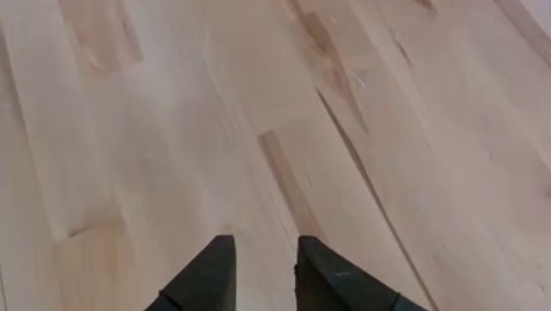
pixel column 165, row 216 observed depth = 251 millimetres
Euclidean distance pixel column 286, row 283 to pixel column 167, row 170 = 93 millimetres
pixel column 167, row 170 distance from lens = 261 millimetres
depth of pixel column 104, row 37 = 301 millimetres
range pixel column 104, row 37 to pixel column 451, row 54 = 217 millimetres
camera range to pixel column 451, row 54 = 279 millimetres
